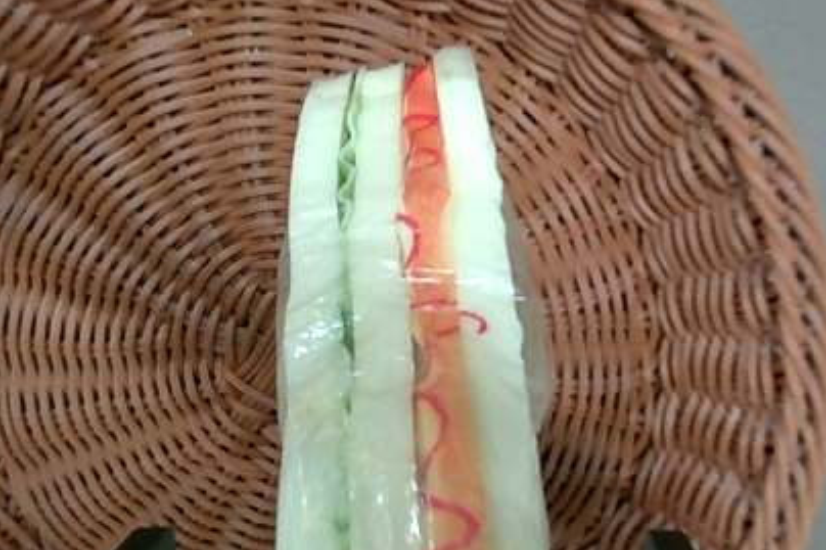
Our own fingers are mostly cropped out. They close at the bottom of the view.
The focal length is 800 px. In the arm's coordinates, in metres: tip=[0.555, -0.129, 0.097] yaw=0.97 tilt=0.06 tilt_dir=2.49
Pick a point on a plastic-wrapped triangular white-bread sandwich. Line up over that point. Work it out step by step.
Plastic-wrapped triangular white-bread sandwich: at (411, 401)
Going straight down, the gripper lands at: (417, 542)
Gap right in the picture ≈ 0.000 m
Gap up in the picture ≈ 0.032 m
Picture right, in the arm's axes = (cos(yaw), sin(yaw)) = (cos(0.97), sin(0.97)) = (0.565, 0.825)
Picture up, in the arm's axes = (-sin(yaw), cos(yaw)) = (-0.825, 0.565)
Move = gap right × picture right + gap up × picture up = 0.000 × (0.565, 0.825) + 0.032 × (-0.825, 0.565) = (-0.026, 0.018) m
New position = tip + move = (0.555, -0.129) + (-0.026, 0.018) = (0.529, -0.111) m
Distance to move = √((-0.026)² + 0.018²) = 0.032 m
Lined up before moving (within 0.02 m)? 0.032 ≥ 0.02, so no
